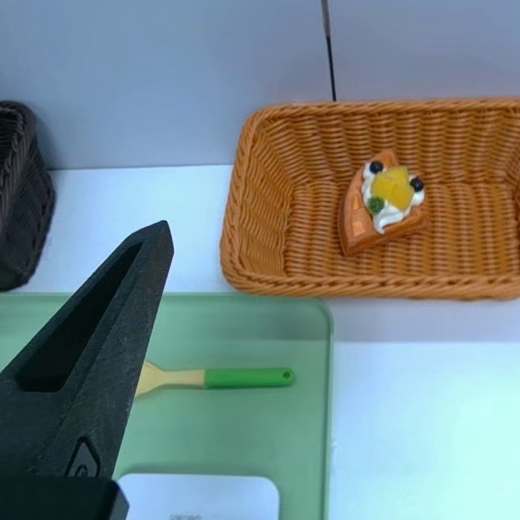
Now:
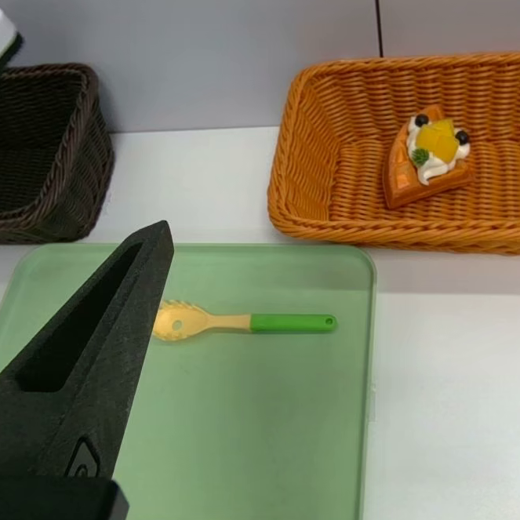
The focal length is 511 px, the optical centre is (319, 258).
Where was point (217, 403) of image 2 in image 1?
[171, 466]
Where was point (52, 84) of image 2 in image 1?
out of view
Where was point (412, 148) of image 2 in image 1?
[368, 196]
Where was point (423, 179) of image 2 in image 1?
[378, 227]
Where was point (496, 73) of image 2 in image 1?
[448, 119]
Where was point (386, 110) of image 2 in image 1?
[340, 152]
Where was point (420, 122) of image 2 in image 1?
[374, 169]
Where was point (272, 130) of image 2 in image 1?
[222, 170]
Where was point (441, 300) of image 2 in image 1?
[399, 348]
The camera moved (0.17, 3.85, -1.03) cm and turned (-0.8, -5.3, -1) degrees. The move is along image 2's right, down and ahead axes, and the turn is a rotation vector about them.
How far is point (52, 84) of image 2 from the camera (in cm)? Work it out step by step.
Match in image 1: out of view, so can't triangulate
Estimated depth ≈ 54.2 cm
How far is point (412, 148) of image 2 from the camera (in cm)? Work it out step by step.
Match in image 1: (368, 196)
Lens distortion: small
With the camera's turn undone = (368, 196) rotated by (0.8, 5.3, 1) degrees = (418, 189)
Parallax in y = 189 - 148 = 41 px
Pixels from centre = 189 - 258 = -69 px
Depth = (focal length × move down - pixels from centre × move ahead) / parallax = (511 × 3.85 - (-69) × (-1.03)) / 41 = (1967.35 - 71.07) / 41 = 1896.28 / 41 = 46.3 cm
